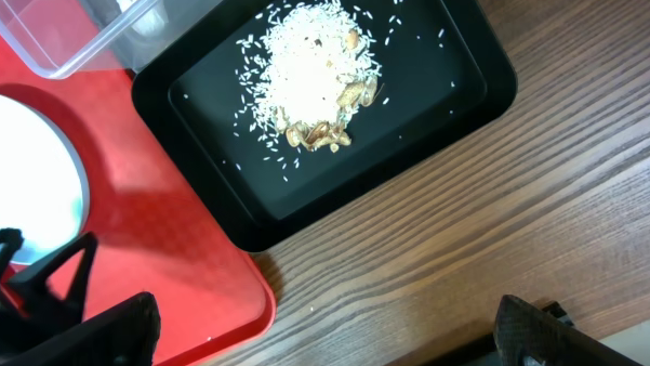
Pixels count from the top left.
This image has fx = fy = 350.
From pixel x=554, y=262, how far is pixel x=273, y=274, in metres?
About 0.274 metres.

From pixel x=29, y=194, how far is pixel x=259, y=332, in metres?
About 0.289 metres.

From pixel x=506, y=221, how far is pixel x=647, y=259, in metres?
About 0.128 metres.

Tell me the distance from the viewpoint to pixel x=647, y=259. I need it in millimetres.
312 millimetres, roughly.

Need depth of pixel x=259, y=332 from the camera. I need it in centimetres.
That's 37.2 centimetres.

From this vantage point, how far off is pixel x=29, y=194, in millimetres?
377 millimetres, roughly.

